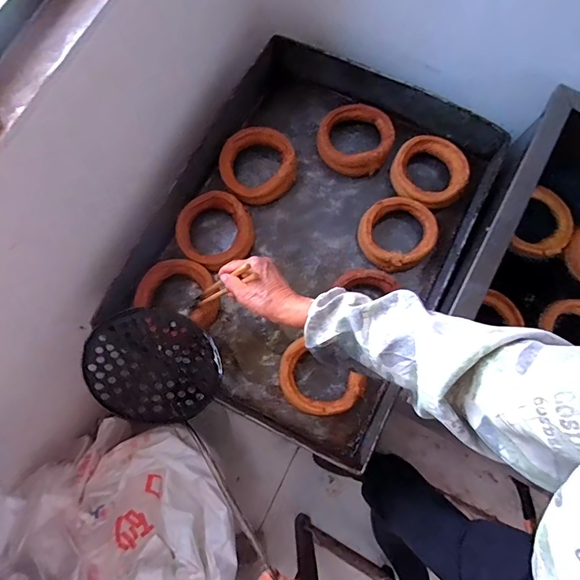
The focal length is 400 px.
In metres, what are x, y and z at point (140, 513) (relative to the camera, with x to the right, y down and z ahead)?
(-0.379, 0.564, 1.020)

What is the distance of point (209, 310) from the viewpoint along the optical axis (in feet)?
2.76

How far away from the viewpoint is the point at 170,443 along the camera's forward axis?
949mm

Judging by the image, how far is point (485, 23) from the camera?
0.85m

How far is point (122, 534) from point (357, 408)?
26.50 inches

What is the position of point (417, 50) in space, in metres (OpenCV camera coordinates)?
(0.315, -0.595, 1.001)

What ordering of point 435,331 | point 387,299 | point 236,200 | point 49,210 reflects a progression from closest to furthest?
point 435,331 < point 387,299 < point 236,200 < point 49,210

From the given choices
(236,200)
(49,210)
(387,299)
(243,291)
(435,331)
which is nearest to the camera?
(435,331)

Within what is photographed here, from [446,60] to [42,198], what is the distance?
1081mm

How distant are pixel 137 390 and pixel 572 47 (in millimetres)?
947

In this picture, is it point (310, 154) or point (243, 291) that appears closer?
point (243, 291)

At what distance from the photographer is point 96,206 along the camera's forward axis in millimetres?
1156

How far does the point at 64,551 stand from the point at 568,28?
144.8cm

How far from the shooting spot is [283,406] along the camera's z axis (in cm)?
84.6

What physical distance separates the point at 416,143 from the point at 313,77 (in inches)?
11.41

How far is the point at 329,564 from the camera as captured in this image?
4.078ft

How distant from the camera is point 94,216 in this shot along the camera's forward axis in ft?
3.82

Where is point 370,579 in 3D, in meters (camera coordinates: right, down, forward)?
(0.248, 0.887, 1.237)

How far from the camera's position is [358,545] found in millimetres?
1265

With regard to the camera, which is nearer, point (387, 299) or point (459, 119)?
point (387, 299)

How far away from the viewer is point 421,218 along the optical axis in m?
0.88

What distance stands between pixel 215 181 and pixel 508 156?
0.65 metres
